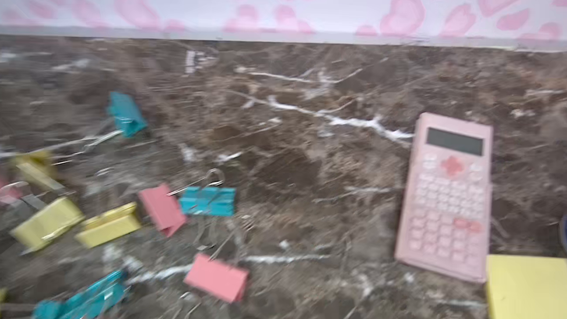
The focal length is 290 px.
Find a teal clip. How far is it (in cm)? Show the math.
Location: (130, 123)
Edges: (112, 91), (136, 132)
Size in pixels = √((136 - 112)² + (132 - 91)²) = 48 px
Actual size ≈ 5.6 cm
Depth = focal length × actual size / size in pixels = 290 × 5.6 / 48 = 33.8 cm
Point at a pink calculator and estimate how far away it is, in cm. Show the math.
Location: (443, 227)
Edges: (439, 272), (464, 121)
Size in pixels = √((464 - 439)² + (272 - 121)²) = 153 px
Actual size ≈ 16.3 cm
Depth = focal length × actual size / size in pixels = 290 × 16.3 / 153 = 30.9 cm
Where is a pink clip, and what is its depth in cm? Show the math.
Location: (162, 207)
Edges: (152, 188), (176, 230)
Size in pixels = √((176 - 152)² + (230 - 188)²) = 48 px
Actual size ≈ 5.2 cm
Depth = focal length × actual size / size in pixels = 290 × 5.2 / 48 = 31.4 cm
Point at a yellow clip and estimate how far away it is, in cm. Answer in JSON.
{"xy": [115, 222], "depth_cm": 29.5}
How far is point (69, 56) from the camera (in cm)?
41.0
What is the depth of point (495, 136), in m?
0.34
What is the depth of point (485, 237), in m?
0.28
